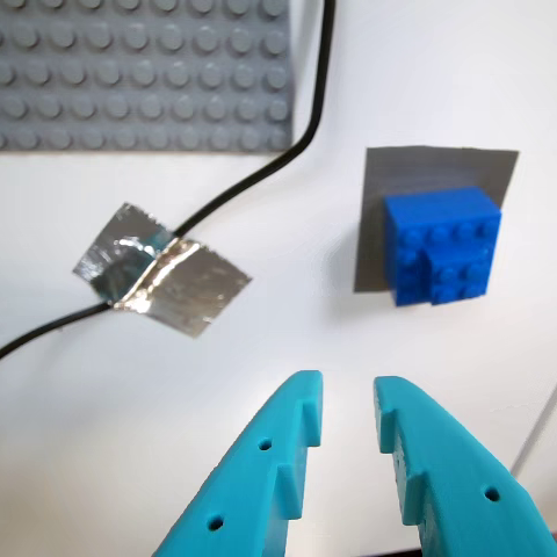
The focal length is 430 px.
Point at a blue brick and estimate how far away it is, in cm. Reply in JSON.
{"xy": [440, 232], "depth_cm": 11.4}
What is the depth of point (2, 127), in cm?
10.4
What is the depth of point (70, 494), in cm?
20.5
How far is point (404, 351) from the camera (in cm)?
17.7
